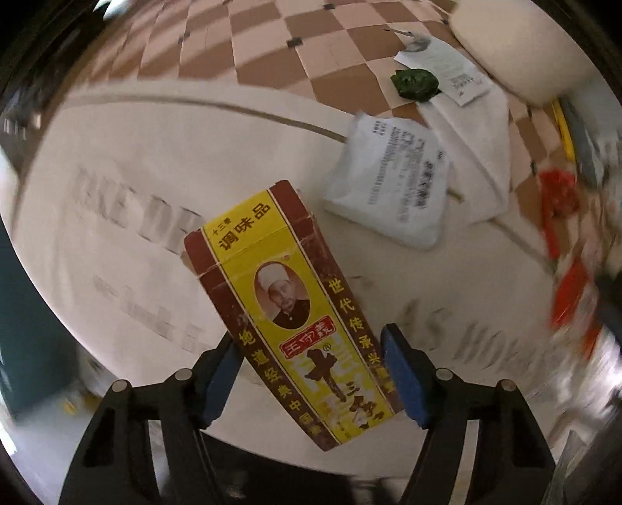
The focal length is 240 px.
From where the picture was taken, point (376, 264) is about 12.8 cm away.
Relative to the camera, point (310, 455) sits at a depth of 12.7 cm.
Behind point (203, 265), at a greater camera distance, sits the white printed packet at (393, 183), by 4.2 cm.
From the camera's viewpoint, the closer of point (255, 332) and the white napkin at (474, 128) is point (255, 332).
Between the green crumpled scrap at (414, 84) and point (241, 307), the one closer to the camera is point (241, 307).
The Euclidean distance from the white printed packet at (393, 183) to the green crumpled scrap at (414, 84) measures 8.6 cm.
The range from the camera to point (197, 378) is 7.0 cm.
